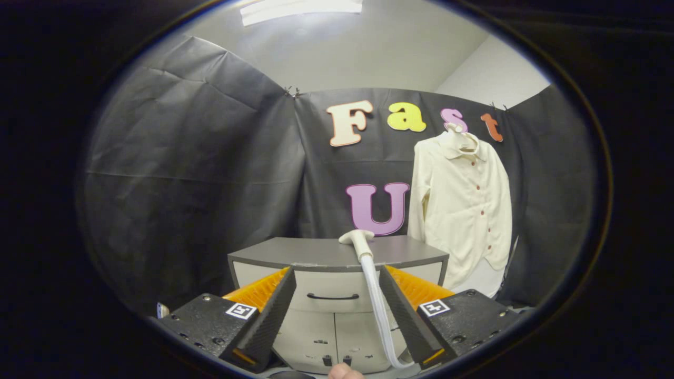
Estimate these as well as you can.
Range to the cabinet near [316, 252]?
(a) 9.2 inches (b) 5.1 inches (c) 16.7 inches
(c)

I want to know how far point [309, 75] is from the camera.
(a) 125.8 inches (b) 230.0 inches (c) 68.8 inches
(c)

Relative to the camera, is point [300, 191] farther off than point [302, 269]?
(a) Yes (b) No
(a)

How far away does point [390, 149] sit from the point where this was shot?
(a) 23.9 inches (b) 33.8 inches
(b)

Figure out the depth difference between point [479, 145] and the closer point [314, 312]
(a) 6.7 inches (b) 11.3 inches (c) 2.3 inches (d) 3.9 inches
(a)

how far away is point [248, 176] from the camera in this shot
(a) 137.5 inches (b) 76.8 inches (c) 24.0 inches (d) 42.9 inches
(c)

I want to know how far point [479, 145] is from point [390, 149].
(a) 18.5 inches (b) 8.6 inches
(a)

